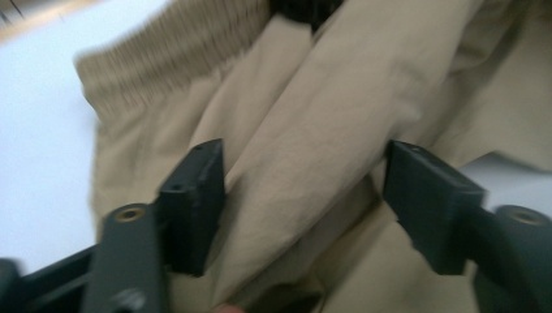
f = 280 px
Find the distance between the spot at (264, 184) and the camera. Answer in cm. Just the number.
8.9
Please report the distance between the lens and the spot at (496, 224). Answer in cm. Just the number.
5.9
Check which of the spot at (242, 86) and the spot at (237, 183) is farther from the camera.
spot at (242, 86)
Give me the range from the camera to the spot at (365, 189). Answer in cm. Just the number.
14.7
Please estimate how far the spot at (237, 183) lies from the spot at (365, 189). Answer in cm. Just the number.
7.7
